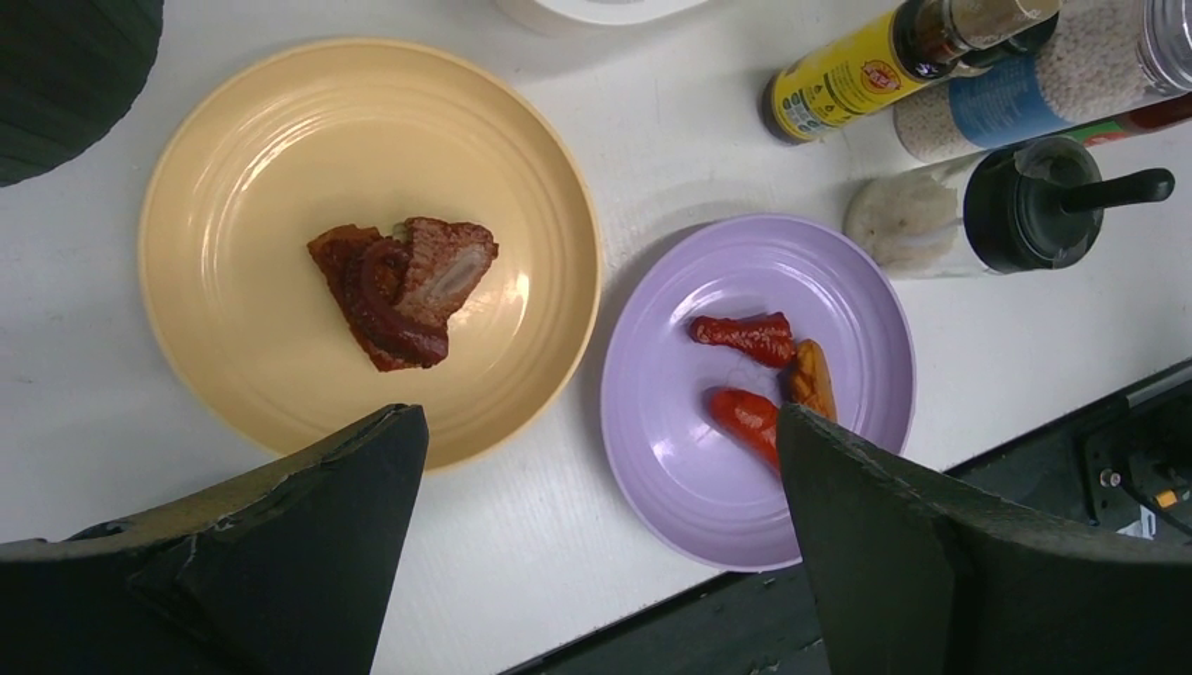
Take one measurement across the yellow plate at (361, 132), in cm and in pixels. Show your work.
Real size ≈ 19.9 cm
Edge pixels: (141, 228), (599, 272)
Size in pixels = sqrt((599 - 141)^2 + (272 - 228)^2) = 460 px
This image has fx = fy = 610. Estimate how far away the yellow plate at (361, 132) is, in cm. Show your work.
Distance from the camera = focal length * real size / size in pixels = 610 * 19.9 / 460 = 26.4 cm
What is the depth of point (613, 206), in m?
0.334
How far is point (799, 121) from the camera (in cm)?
33.3
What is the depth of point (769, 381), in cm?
36.0
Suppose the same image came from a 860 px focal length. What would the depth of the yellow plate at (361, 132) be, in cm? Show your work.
Distance from the camera = focal length * real size / size in pixels = 860 * 19.9 / 460 = 37.2 cm
